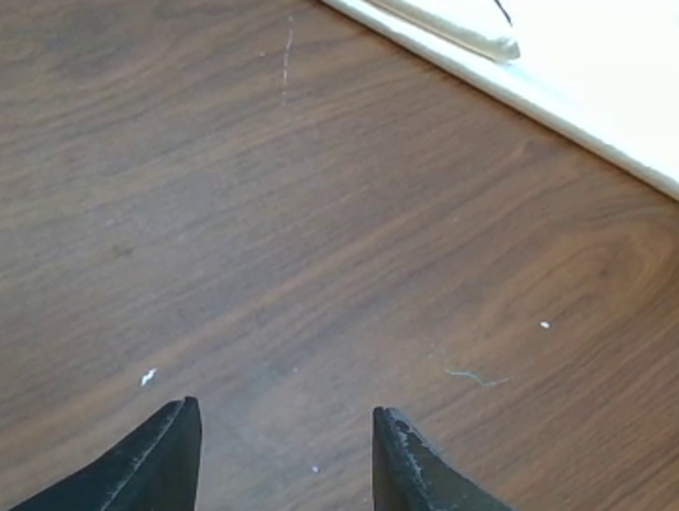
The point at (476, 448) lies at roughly 37.0 cm from the camera.
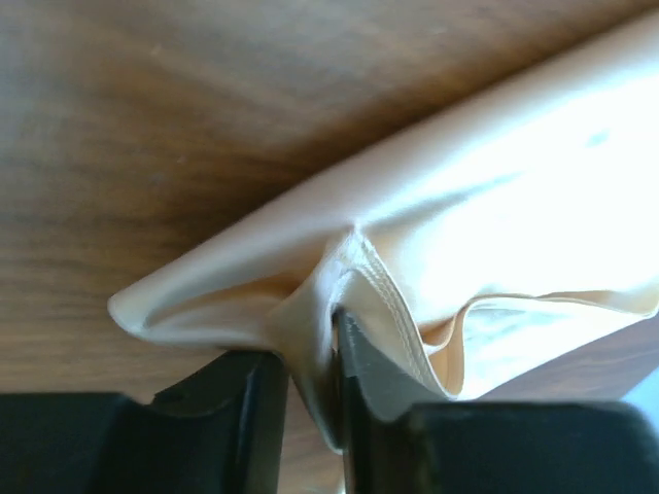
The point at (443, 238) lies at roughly 14.9 cm from the camera.
